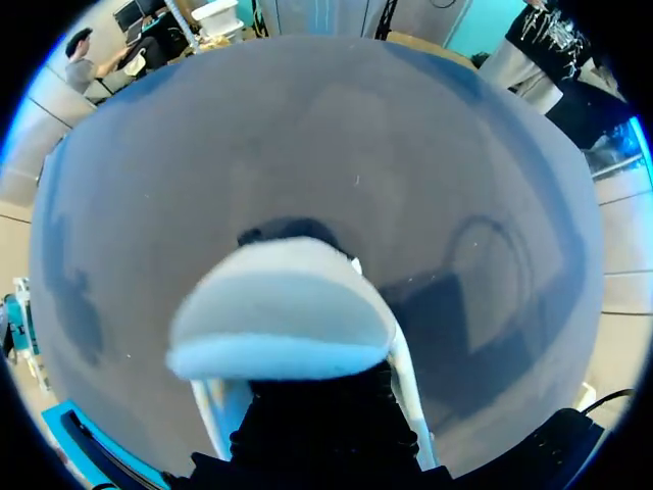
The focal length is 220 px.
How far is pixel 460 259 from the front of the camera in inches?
6.12

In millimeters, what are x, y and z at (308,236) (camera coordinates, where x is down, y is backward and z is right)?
(-10, -153, -12)

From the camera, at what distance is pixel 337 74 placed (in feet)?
0.555

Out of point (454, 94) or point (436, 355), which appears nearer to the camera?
point (436, 355)

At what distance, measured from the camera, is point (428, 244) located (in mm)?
155

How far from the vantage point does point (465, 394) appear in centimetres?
14.3

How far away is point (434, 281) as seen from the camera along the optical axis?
15.3cm

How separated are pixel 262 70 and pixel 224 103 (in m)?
0.059

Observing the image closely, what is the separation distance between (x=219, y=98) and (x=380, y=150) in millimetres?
171

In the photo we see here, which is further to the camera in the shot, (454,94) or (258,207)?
(454,94)

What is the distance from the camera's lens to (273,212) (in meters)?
0.153

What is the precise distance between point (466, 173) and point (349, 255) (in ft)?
0.463

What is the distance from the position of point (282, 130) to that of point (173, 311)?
0.584 ft

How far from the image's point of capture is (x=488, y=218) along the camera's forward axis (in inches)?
6.31

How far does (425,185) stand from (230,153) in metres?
0.166

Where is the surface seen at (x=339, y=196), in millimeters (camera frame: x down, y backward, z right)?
(-40, -156, 11)

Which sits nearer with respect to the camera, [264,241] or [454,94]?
[264,241]

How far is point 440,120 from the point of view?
0.168 meters

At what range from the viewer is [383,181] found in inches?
6.25

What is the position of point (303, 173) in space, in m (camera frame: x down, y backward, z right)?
(-0.059, -0.157, -0.016)

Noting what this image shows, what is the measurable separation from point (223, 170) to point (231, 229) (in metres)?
0.051
